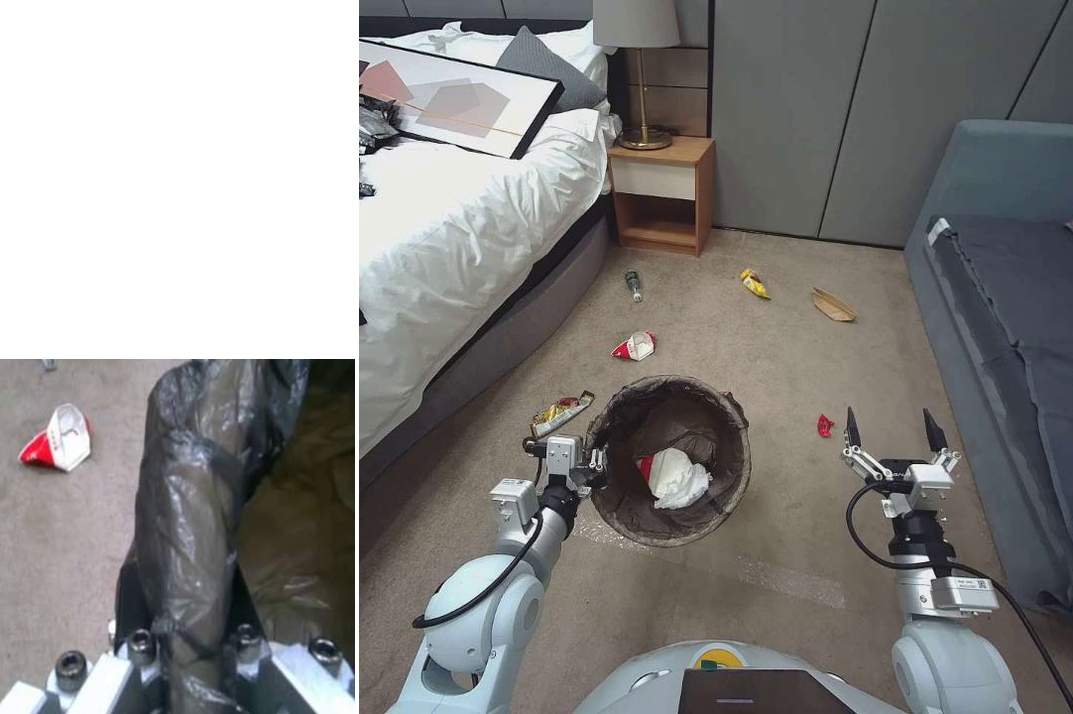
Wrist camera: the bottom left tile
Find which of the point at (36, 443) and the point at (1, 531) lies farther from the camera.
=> The point at (36, 443)
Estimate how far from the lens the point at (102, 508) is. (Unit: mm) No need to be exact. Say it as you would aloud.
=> Six hundred forty-seven millimetres
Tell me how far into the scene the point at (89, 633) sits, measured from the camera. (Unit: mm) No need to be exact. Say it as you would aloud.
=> Five hundred seven millimetres
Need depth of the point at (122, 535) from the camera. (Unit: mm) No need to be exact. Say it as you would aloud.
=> Six hundred twenty-one millimetres
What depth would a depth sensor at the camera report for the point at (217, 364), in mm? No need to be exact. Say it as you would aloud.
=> One hundred thirty millimetres
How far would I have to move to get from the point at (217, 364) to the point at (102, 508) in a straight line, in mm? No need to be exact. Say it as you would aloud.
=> Five hundred thirty-eight millimetres
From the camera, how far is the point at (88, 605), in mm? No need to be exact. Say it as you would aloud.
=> Five hundred thirty-three millimetres
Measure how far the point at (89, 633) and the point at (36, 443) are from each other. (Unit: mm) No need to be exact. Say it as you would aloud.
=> Three hundred twenty-two millimetres
